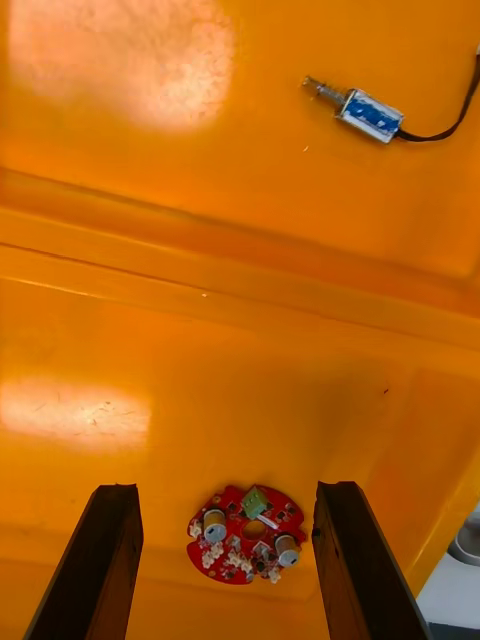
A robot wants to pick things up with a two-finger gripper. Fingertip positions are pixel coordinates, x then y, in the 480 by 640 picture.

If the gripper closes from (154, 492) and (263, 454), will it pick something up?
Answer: No

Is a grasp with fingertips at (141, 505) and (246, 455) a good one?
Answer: No

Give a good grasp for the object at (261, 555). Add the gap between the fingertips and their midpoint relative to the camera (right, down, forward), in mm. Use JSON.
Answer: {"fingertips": [[173, 532], [277, 497]], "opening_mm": 85, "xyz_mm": [-4, 154, 293]}

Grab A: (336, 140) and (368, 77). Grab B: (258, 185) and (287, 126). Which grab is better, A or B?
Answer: A

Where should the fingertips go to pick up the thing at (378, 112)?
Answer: [[333, 144], [372, 72]]

